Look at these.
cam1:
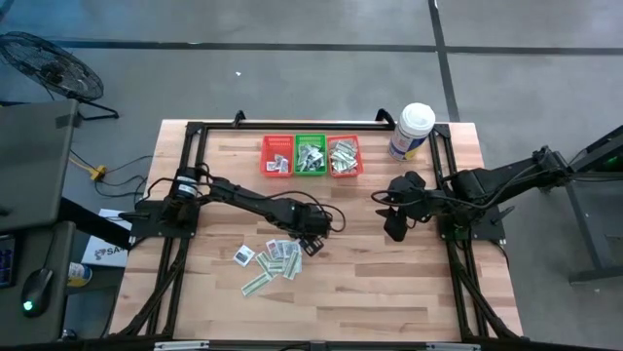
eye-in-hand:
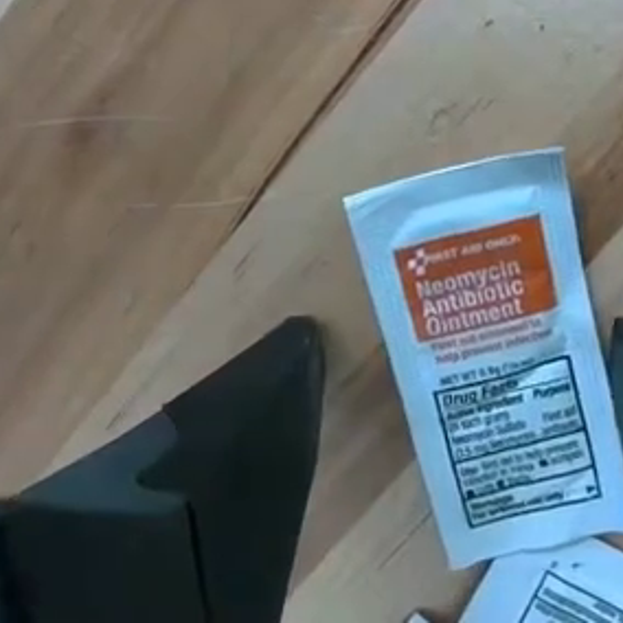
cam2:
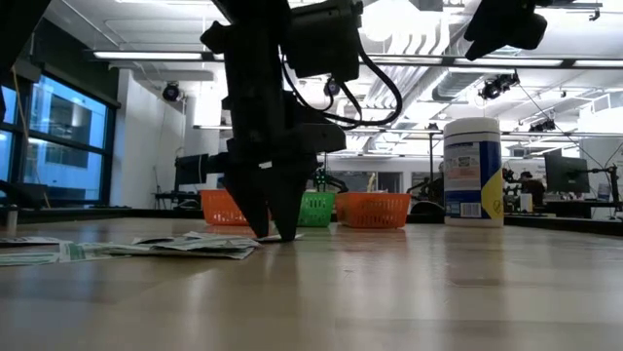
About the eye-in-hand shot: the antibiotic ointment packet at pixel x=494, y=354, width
Around 2.6 centimetres across.

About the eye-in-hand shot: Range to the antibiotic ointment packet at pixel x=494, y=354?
The camera is 9.0 centimetres from the antibiotic ointment packet at pixel x=494, y=354.

